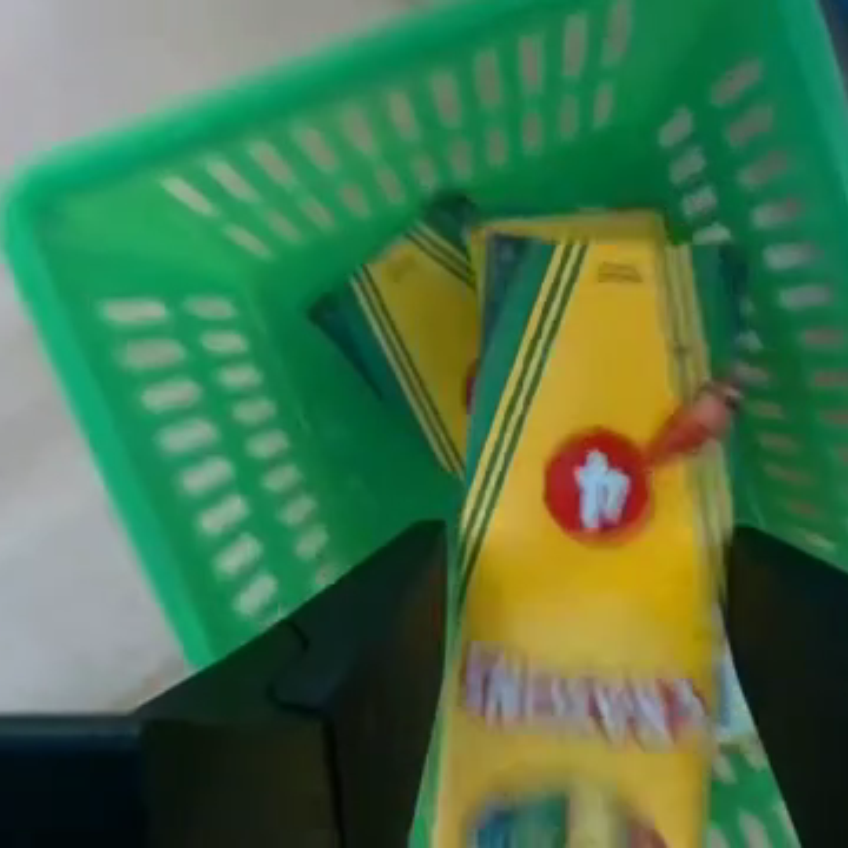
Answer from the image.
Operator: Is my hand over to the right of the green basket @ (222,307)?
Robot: Yes
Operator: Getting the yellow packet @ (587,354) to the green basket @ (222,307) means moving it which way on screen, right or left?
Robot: Left
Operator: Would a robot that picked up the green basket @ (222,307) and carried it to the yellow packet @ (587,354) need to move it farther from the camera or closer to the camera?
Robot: Closer
